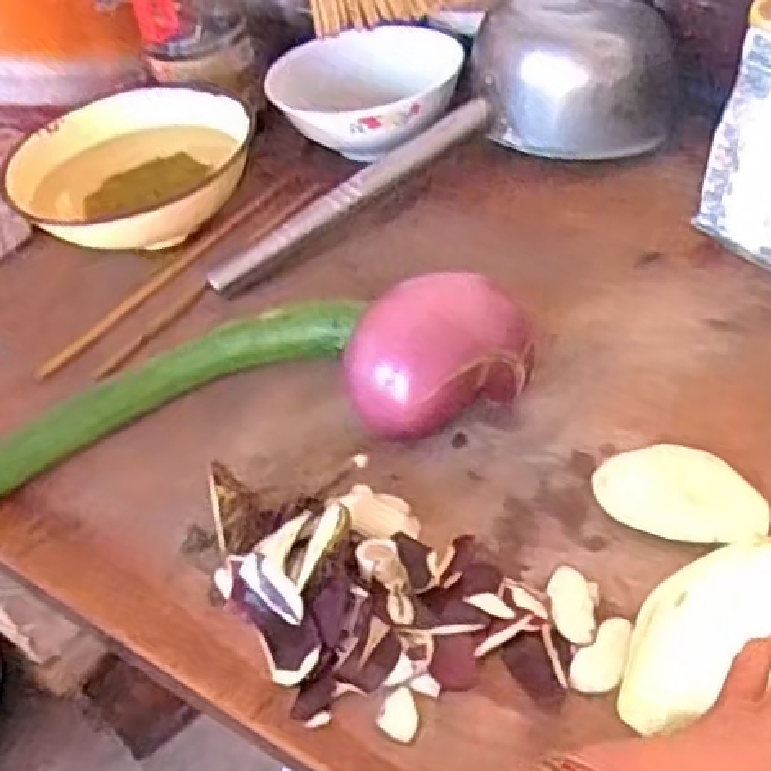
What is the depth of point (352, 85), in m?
0.800
